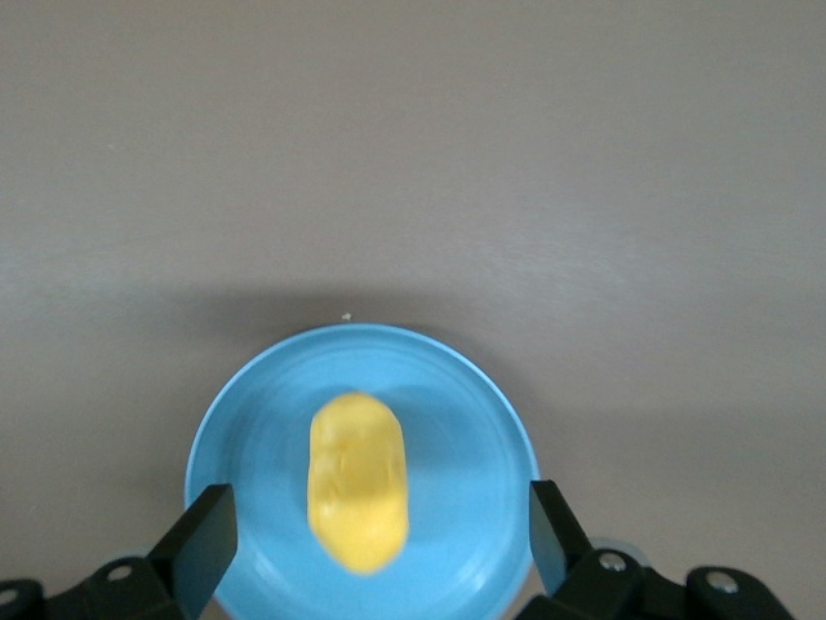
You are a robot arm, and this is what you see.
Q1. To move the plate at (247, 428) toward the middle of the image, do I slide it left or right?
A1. Right

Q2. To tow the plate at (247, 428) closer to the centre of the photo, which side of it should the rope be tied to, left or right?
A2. Right

